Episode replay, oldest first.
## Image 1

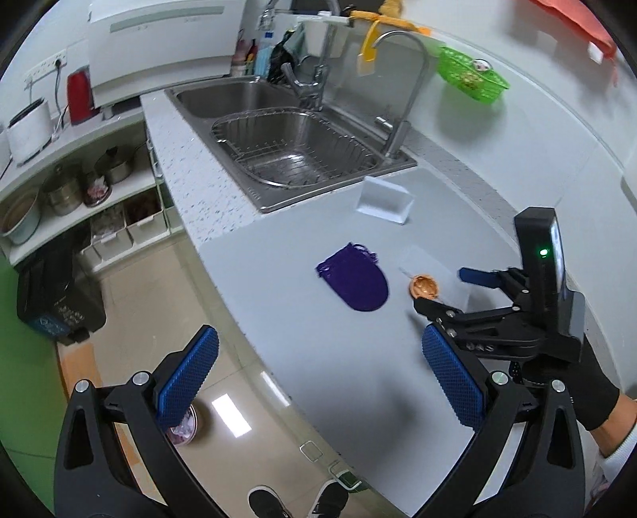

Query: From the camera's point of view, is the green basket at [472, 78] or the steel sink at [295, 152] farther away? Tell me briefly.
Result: Farther: the steel sink
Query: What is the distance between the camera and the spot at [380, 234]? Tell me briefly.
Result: Looks like 32.5 centimeters.
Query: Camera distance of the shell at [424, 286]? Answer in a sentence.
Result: The shell at [424, 286] sits about 27.1 centimeters away.
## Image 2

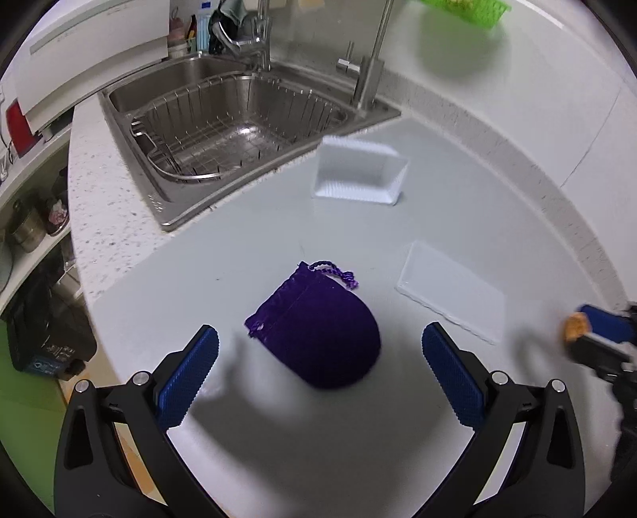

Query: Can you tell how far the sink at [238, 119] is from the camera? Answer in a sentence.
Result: It's 45.8 centimeters away.
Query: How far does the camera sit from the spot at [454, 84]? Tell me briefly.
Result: Close to 29.3 centimeters.
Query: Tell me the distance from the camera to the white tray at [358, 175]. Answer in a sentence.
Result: The camera is 20.8 centimeters from the white tray at [358, 175].
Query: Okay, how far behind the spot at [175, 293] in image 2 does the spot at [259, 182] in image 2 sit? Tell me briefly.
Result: Estimated 6.5 centimeters.
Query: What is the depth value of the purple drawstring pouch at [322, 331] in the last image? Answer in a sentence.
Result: The camera is 14.3 centimeters from the purple drawstring pouch at [322, 331] in the last image.
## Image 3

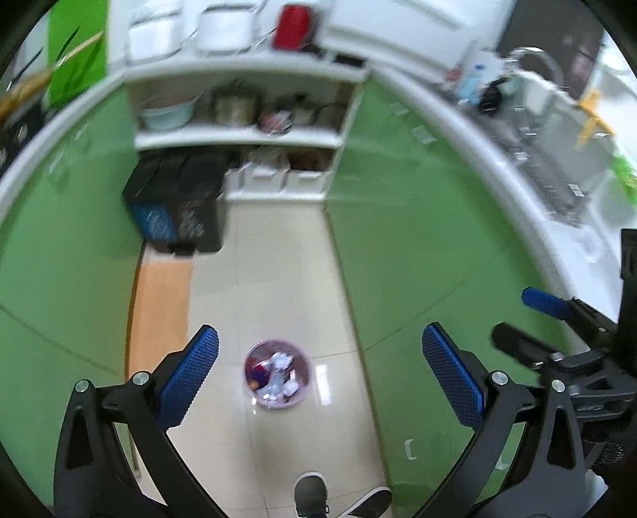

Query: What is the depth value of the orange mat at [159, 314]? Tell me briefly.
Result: Close to 82.3 centimeters.
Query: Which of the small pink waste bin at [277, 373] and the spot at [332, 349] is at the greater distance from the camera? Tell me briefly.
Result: Looks like the spot at [332, 349].
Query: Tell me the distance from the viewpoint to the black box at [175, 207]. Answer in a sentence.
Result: I'd say 75.7 centimeters.
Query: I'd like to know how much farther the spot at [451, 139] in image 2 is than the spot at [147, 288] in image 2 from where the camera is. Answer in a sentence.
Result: It's 19.8 centimeters farther away.
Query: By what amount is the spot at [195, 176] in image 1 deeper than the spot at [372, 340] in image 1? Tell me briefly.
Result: 9.1 centimeters more distance.
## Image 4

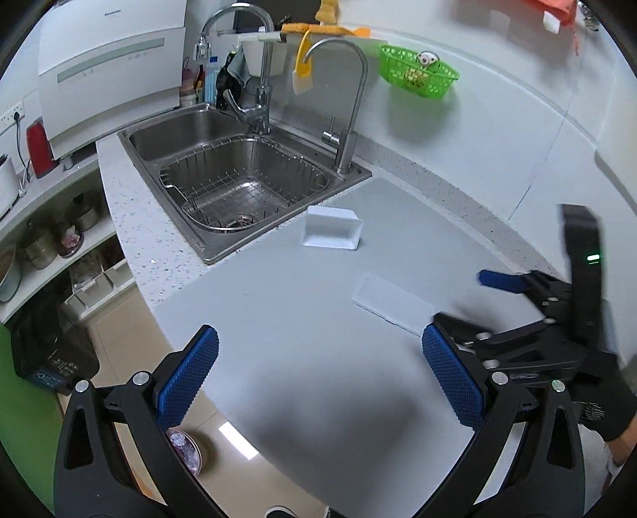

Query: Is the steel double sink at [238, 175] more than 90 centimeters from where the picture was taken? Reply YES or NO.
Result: NO
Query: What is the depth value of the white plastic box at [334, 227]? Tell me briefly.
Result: 33.3 centimeters or so.
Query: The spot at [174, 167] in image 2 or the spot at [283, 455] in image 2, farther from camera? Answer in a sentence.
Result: The spot at [174, 167] in image 2 sits farther back.
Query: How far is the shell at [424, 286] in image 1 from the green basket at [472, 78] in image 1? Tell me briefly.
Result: Close to 38.8 centimeters.
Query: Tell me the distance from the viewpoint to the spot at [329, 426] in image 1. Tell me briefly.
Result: About 17.2 centimeters from the camera.
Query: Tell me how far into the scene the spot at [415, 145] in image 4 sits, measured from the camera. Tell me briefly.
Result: Close to 46.6 centimeters.
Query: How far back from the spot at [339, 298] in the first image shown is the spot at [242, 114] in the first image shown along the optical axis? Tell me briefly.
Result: 25.6 centimeters farther.
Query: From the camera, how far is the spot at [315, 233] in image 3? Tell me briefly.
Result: Roughly 123.3 centimeters.
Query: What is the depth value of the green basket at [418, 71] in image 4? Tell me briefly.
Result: Depth: 29.4 centimeters.
